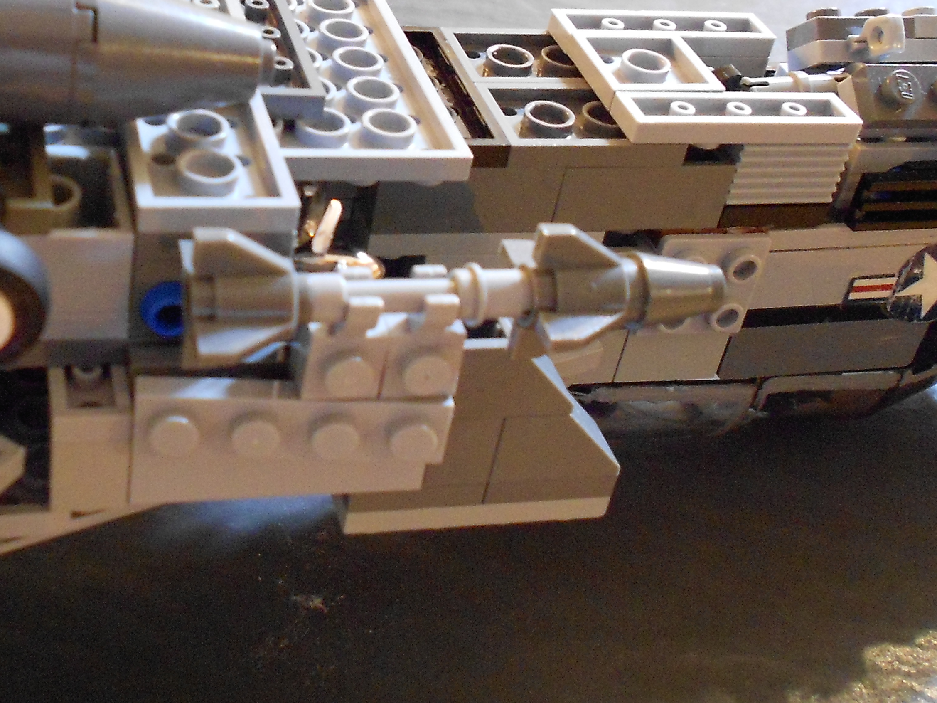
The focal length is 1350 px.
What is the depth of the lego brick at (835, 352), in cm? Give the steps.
Endpoints: (723, 355), (921, 341)
Real size ≈ 2.9 cm
Size in the image = √((921 - 723)² + (355 - 341)²) = 198 px
Distance from the camera = focal length · real size / size in the image = 1350 · 2.9 / 198 = 19.8 cm
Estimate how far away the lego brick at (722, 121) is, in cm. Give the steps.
Endpoints: (613, 118), (860, 118)
Real size ≈ 3.2 cm
Size in the image = 860 - 613 = 247 px
Distance from the camera = focal length · real size / size in the image = 1350 · 3.2 / 247 = 17.5 cm
